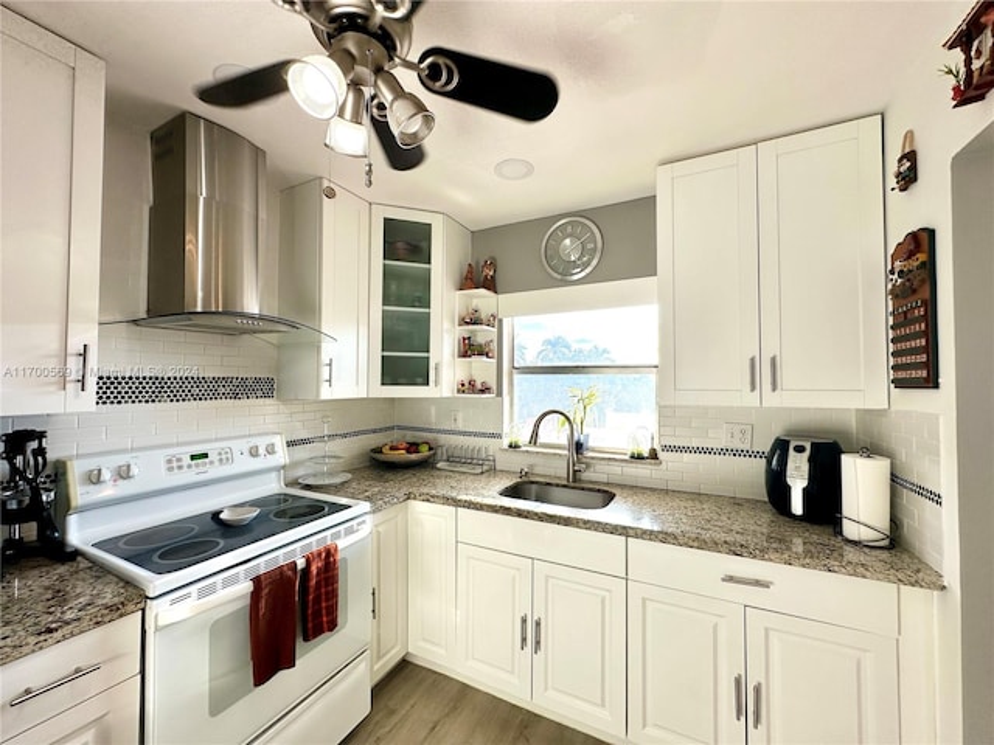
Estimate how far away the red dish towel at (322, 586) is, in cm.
154.5
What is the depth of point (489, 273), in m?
2.639
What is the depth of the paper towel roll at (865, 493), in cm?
141.9
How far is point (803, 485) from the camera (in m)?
1.638
